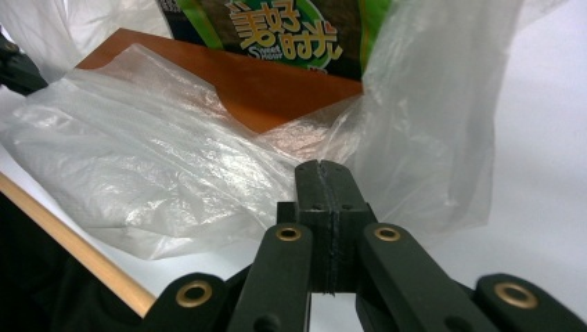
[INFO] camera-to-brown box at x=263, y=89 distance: 16.3 centimetres
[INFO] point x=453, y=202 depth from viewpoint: 15.0 centimetres
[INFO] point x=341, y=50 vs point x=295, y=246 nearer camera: point x=295, y=246
